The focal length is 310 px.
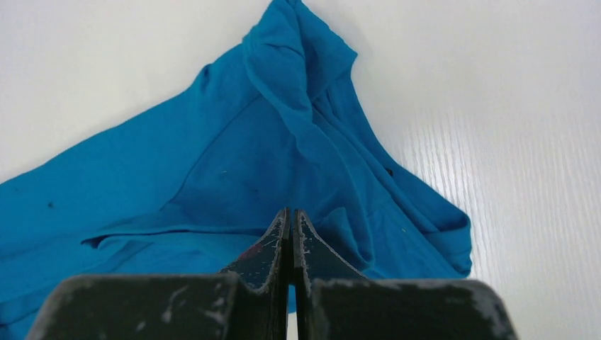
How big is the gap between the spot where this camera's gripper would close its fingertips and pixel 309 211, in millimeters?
100

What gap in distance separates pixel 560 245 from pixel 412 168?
12.0cm

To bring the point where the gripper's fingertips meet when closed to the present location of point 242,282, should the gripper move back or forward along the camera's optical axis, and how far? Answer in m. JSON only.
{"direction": "back", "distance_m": 0.113}

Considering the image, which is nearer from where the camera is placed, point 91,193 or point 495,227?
point 495,227

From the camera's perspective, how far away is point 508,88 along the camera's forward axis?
225 millimetres

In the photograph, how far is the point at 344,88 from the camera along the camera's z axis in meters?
0.244

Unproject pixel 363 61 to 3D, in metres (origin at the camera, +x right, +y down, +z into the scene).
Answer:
(0.051, -0.089, 0.247)

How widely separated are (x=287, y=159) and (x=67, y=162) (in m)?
0.235

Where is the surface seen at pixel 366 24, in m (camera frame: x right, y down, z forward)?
(0.053, -0.119, 0.245)

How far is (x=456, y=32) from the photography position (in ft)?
0.758

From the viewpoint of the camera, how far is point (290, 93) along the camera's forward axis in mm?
226

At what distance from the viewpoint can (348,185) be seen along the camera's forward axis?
0.230 m

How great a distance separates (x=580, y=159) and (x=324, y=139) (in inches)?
7.28

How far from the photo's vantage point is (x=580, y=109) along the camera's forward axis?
216 mm

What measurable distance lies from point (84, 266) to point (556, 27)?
461 mm

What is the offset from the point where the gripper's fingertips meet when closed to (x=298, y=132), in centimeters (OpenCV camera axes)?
(0.2, -5.0, 8.1)

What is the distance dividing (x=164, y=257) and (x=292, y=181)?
5.79 inches

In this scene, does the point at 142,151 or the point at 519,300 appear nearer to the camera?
the point at 519,300

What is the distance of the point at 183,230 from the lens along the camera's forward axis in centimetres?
27.6

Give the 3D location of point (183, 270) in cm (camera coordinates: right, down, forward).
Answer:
(-11.0, 9.3, 28.8)

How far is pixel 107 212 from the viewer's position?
0.302 m

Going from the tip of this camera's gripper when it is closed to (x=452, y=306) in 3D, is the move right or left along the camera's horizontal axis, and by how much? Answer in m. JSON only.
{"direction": "right", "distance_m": 0.020}

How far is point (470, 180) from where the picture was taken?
235 mm

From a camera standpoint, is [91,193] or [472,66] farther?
[91,193]

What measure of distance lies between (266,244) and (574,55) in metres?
0.259
